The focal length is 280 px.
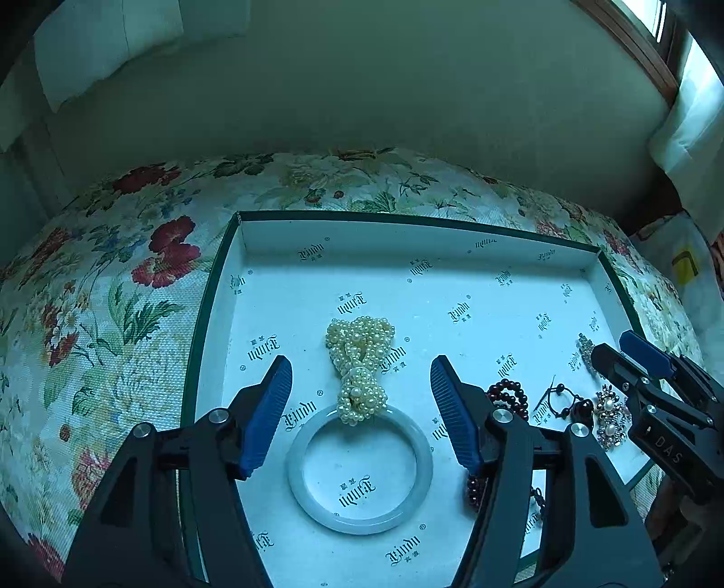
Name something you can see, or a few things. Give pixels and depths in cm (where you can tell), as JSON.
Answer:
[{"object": "beads", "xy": [506, 396], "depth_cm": 13.7}, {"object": "white tray", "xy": [271, 311], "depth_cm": 16.2}, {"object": "pale jade bangle", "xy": [359, 471]}, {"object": "cream pearl bow", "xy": [359, 370], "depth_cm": 12.8}]

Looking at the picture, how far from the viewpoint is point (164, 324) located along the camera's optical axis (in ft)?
0.483

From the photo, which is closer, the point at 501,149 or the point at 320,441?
the point at 320,441

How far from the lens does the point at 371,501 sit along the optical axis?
0.108 m

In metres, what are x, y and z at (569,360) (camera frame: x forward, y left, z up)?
(0.168, -0.162, -0.053)

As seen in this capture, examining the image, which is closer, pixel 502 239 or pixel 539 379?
pixel 539 379

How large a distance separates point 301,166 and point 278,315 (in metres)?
0.203

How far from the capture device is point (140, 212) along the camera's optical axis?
0.742 ft

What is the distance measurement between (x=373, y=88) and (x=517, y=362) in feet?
1.112

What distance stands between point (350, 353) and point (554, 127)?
0.483 m

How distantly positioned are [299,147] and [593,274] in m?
0.380

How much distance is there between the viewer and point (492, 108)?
0.307m

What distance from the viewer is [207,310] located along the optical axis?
0.125m

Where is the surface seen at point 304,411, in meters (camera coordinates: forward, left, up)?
(0.132, 0.029, -0.062)

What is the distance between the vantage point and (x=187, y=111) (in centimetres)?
25.5

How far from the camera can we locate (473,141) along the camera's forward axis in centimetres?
34.6

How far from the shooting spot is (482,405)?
8.2 centimetres

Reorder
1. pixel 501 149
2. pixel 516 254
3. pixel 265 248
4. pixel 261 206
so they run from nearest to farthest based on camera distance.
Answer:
pixel 265 248 < pixel 516 254 < pixel 261 206 < pixel 501 149
